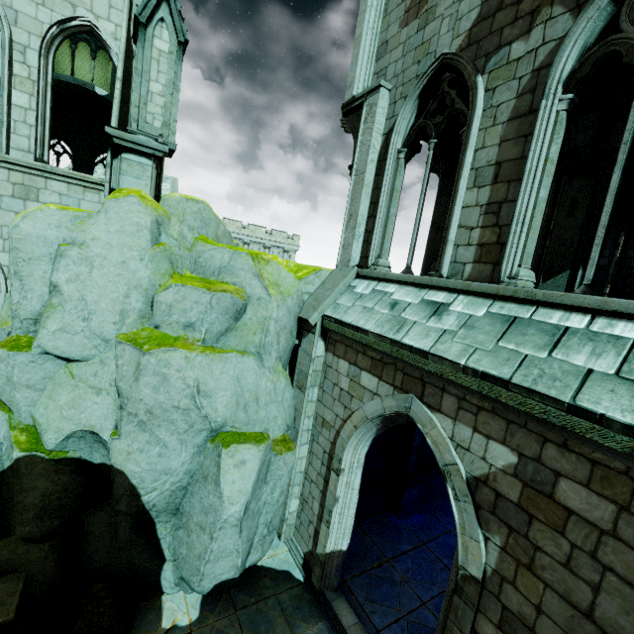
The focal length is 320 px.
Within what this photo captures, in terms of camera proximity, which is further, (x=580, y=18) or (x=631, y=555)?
(x=580, y=18)

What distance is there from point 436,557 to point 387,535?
1356 millimetres

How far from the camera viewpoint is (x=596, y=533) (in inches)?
133

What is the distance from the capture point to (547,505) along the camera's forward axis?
12.4ft

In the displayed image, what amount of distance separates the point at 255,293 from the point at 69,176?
8027 millimetres

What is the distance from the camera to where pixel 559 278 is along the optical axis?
695 centimetres

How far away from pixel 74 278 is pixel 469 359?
731 cm

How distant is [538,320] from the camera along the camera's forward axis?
14.2 feet

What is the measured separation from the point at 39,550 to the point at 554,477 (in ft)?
29.3

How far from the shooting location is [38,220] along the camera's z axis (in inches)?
248

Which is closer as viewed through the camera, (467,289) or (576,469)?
(576,469)

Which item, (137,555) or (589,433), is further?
(137,555)

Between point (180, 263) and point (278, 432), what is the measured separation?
4467 millimetres

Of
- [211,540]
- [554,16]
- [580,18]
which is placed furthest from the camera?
[211,540]

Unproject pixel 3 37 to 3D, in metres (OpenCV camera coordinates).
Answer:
(-8.78, -7.83, 8.88)

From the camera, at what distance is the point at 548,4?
4.73m

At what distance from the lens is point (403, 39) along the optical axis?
7383 millimetres

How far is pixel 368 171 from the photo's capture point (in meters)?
7.76

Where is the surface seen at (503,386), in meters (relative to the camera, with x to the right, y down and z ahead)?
(2.40, 0.90, 4.08)

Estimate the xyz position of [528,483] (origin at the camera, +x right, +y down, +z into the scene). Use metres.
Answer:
(2.63, 2.08, 3.95)

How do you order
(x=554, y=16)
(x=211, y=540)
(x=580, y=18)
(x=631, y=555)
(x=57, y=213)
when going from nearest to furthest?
1. (x=631, y=555)
2. (x=580, y=18)
3. (x=554, y=16)
4. (x=211, y=540)
5. (x=57, y=213)

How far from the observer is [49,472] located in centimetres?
621

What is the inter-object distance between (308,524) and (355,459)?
2704 mm
